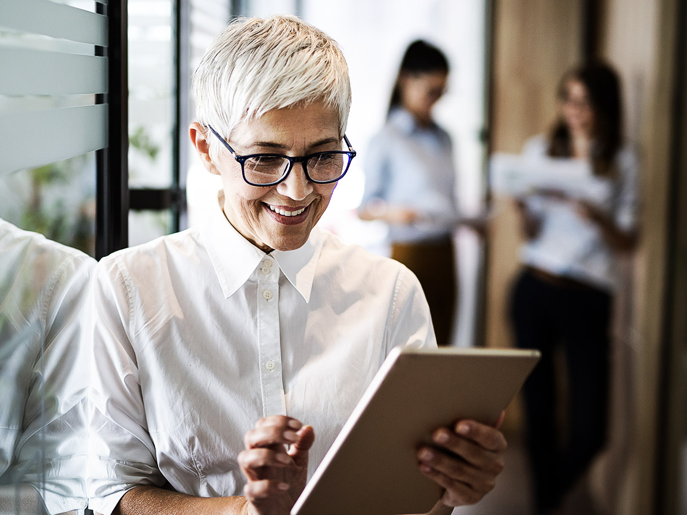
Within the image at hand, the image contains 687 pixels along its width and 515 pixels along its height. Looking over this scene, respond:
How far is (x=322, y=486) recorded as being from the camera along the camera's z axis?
902 millimetres

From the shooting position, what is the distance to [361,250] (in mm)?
1275

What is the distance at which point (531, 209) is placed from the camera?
10.5 ft

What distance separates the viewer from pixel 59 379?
3.38 ft

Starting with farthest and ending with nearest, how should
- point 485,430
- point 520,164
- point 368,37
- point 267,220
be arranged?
point 368,37 > point 520,164 > point 267,220 > point 485,430

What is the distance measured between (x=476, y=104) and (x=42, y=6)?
10.2 feet

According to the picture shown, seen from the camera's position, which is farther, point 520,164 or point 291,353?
point 520,164

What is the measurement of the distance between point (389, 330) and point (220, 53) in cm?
54

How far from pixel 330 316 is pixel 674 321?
2.08m

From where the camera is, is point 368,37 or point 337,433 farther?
point 368,37

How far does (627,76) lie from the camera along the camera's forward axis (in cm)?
314

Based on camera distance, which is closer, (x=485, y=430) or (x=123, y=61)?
(x=485, y=430)

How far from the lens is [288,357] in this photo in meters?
1.15

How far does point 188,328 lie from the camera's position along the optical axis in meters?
1.12

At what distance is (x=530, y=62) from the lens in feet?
12.1

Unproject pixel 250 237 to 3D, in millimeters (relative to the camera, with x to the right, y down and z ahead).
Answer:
(-158, -34, 1176)

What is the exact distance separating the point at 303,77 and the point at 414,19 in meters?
3.09

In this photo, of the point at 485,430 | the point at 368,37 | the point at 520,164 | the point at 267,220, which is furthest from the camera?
the point at 368,37

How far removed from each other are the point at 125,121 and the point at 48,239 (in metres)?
0.37

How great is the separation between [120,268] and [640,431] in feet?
8.44

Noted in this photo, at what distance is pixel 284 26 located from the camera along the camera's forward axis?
3.43 feet

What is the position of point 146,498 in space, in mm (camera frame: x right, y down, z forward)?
(-305, 373, 1064)

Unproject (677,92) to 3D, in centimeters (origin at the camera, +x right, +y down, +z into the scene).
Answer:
(128, -63, 275)
